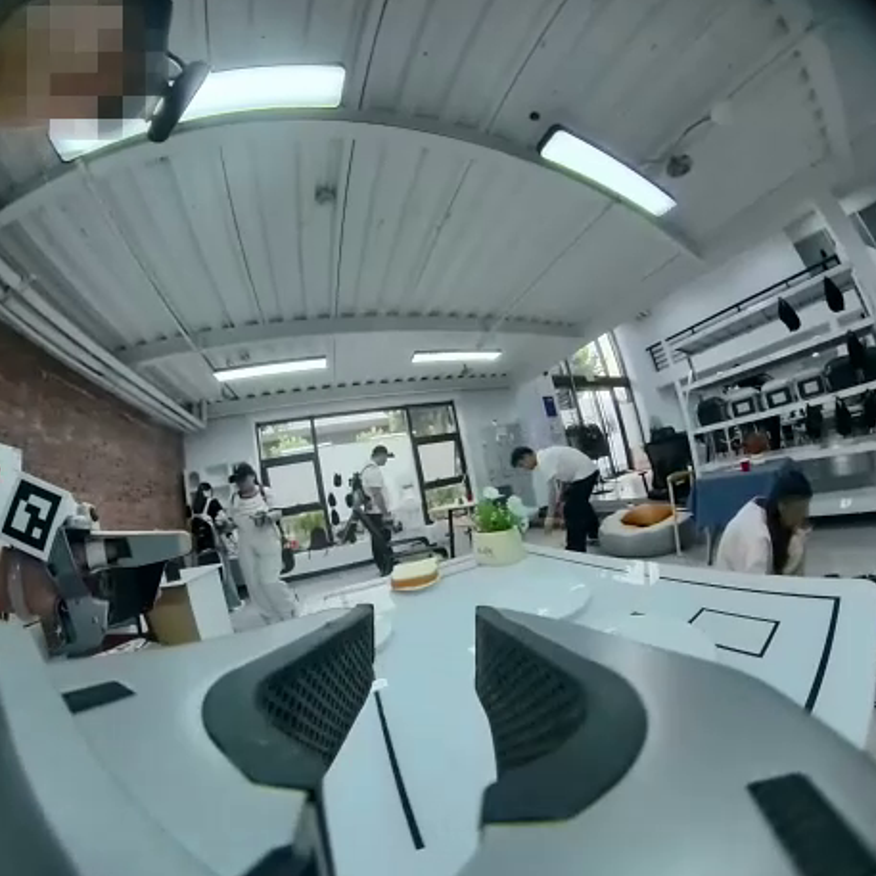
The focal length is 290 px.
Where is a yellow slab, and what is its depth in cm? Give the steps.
Position in the image: (416, 572)
Endpoints: (392, 581), (438, 570)
Apparent size = √((438 - 392)² + (581 - 570)²) = 47 px
Real size ≈ 9.9 cm
Depth = focal length · real size / apparent size = 290 · 9.9 / 47 = 61.1 cm
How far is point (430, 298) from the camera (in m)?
2.69
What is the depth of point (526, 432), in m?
4.99
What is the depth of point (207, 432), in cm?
381.0
